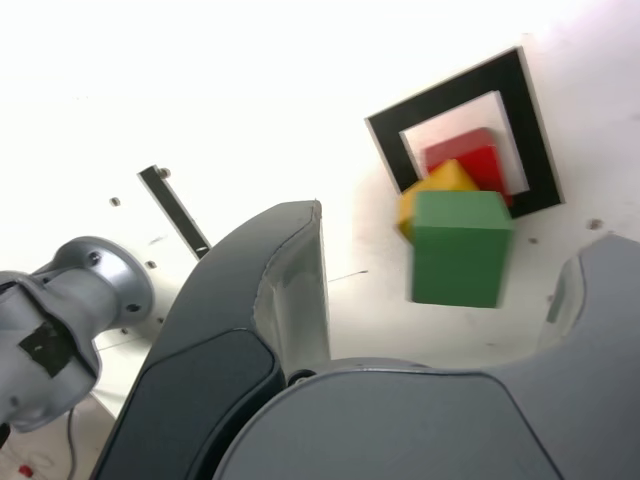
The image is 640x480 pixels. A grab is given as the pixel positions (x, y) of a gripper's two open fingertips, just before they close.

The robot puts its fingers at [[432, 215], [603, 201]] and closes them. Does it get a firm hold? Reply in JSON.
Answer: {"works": false, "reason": "finger_hits_object"}

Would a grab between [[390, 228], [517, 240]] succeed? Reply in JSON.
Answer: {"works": true}

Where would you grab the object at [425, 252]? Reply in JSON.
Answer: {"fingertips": [[387, 233], [522, 235]]}

